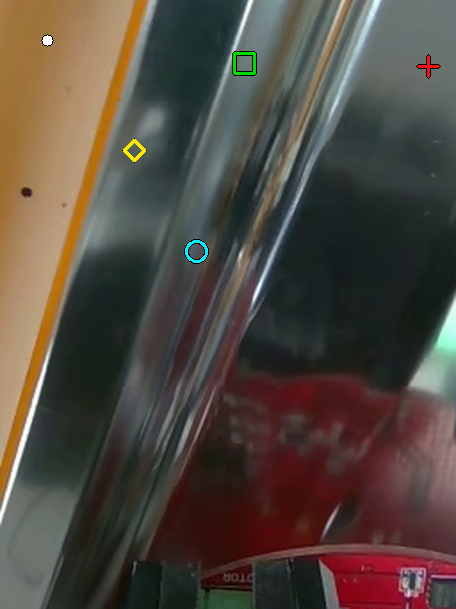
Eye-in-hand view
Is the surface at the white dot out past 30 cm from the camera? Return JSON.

{"estimate": false}

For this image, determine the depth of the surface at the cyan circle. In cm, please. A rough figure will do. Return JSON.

{"estimate_cm": 9}

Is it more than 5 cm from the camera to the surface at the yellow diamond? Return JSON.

{"estimate": true}

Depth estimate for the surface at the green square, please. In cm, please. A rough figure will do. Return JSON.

{"estimate_cm": 7}

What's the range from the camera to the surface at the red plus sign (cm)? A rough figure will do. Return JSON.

{"estimate_cm": 10}

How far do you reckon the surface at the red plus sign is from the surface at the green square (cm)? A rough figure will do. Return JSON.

{"estimate_cm": 4}

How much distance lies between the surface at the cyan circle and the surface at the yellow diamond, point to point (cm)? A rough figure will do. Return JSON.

{"estimate_cm": 2}

